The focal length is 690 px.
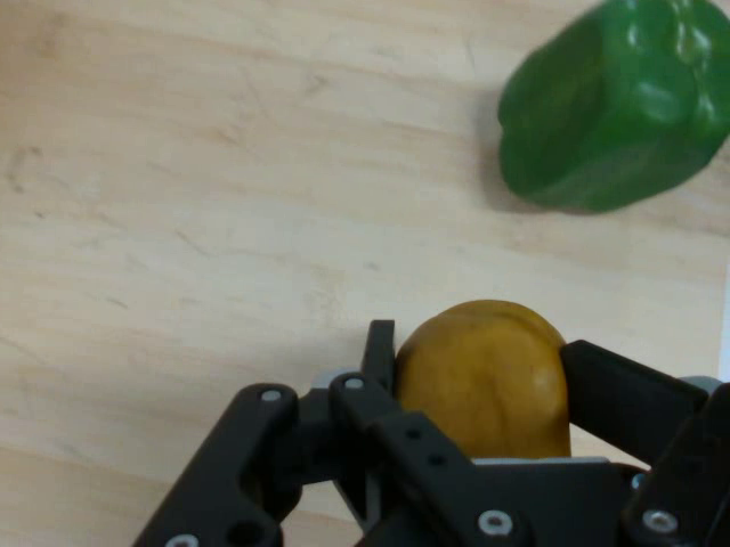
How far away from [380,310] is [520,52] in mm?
132

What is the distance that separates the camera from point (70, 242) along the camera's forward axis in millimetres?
280

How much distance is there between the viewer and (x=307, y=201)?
0.286 meters

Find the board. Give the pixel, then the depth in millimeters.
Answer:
[228,228], 283 millimeters

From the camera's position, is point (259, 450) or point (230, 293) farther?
point (230, 293)

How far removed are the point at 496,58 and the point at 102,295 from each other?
7.65 inches

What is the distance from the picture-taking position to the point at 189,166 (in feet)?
0.947

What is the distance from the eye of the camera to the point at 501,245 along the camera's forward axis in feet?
0.931

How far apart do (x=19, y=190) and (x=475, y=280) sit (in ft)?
0.621

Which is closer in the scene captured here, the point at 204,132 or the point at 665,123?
the point at 665,123

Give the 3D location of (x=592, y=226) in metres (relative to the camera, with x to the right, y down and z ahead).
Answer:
(0.094, -0.019, 0.286)

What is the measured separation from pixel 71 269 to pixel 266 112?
0.103m

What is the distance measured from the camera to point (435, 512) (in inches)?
3.87

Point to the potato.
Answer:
(484,377)

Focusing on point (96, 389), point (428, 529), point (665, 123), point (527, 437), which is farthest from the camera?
point (96, 389)

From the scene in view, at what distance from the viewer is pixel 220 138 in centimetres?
29.2

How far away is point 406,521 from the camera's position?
0.104 m

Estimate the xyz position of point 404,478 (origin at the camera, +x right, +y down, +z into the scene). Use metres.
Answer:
(0.006, 0.032, 0.108)

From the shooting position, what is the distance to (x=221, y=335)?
0.272 m
